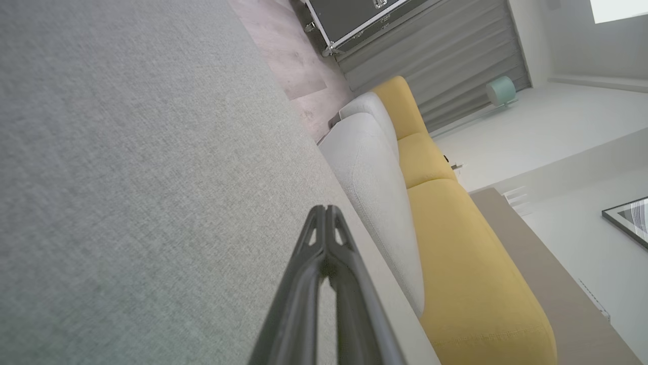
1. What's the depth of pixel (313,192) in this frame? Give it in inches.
11.6
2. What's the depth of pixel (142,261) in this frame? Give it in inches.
4.5
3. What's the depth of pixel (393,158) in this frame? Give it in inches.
53.8
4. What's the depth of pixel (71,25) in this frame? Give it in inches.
4.9
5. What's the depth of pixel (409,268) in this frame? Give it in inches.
29.7
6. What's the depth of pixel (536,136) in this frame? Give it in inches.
78.5
